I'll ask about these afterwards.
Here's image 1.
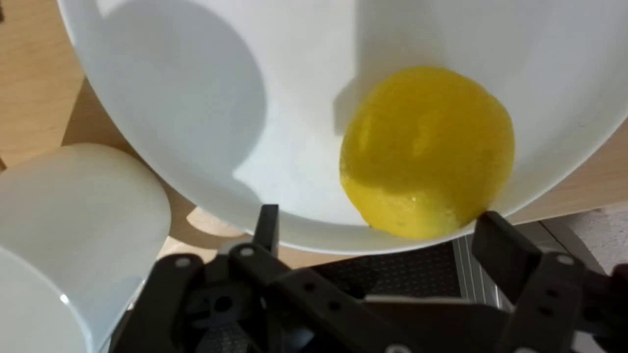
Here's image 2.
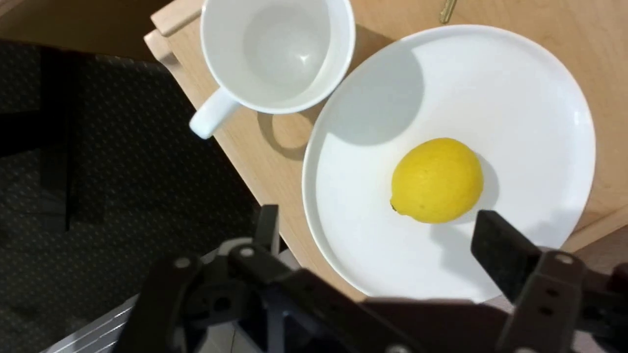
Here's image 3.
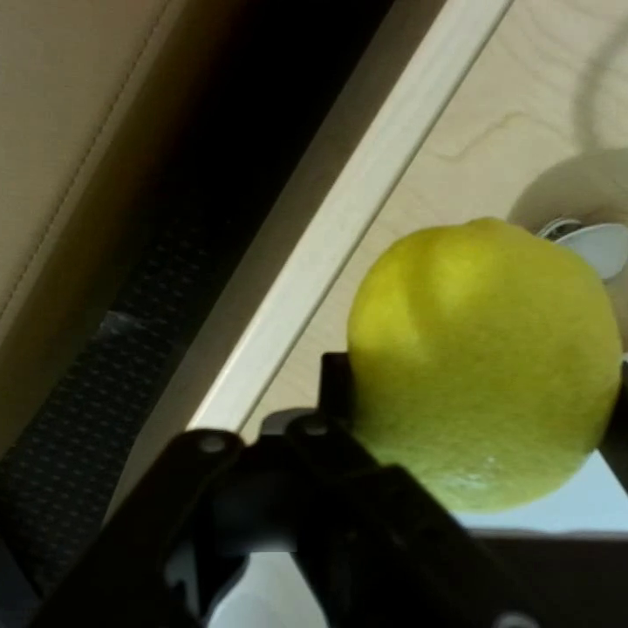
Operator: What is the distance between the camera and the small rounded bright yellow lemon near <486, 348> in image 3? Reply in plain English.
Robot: From where the picture was taken, the small rounded bright yellow lemon near <486, 348> in image 3 is about 140 mm away.
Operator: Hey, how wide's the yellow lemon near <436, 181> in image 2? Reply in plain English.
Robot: From the image, the width of the yellow lemon near <436, 181> in image 2 is estimated at 70 mm.
